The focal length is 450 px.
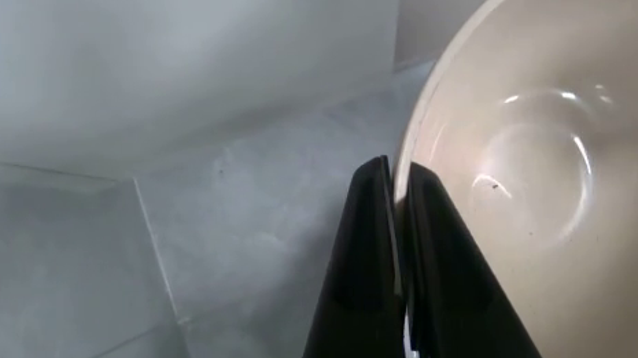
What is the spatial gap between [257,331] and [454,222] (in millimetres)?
666

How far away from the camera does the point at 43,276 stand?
0.492 m

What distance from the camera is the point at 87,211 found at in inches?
23.55

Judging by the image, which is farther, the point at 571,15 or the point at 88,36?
the point at 88,36

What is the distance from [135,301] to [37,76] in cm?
41.0

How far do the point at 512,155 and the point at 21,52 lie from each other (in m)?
0.282

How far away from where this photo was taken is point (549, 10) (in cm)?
12.8

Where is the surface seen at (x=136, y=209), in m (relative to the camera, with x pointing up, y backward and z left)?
(-0.047, -0.713, 0.277)

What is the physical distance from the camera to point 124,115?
1.375 feet

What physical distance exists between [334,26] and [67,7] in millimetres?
199

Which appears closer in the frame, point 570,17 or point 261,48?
point 570,17

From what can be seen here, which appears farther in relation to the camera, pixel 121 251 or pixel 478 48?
pixel 121 251

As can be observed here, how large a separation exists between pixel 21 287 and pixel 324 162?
0.407 meters

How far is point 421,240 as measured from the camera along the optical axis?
87 mm

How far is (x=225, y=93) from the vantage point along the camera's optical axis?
44.6cm

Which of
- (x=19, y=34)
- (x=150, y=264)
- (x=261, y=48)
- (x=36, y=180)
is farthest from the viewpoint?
(x=150, y=264)

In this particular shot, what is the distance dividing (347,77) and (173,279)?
16.71 inches

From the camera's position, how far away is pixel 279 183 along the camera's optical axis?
707 millimetres

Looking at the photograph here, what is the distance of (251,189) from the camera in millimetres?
710

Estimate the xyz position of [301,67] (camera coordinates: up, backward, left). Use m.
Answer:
(0.108, -0.446, 0.016)

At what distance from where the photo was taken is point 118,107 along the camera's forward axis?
15.73 inches

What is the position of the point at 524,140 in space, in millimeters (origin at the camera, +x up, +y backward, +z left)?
(15, -165, -78)

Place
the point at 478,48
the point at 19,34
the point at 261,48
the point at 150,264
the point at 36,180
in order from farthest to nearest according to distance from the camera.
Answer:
the point at 150,264, the point at 36,180, the point at 261,48, the point at 19,34, the point at 478,48
